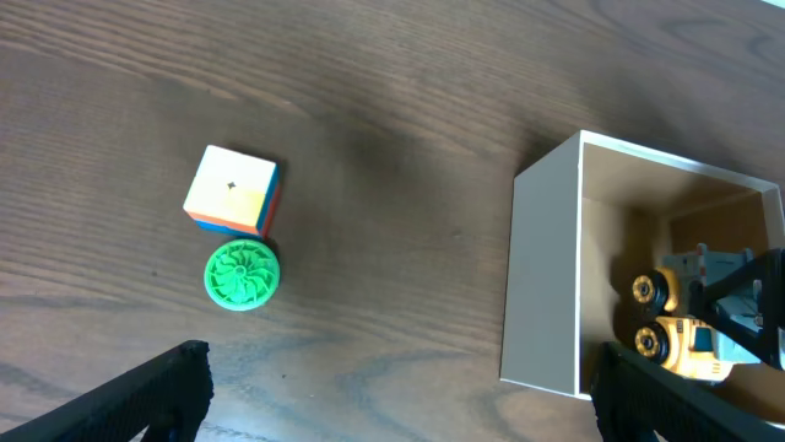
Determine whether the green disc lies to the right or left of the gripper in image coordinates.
Left
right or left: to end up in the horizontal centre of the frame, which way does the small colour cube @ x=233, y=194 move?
Right
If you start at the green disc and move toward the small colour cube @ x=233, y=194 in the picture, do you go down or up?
Up
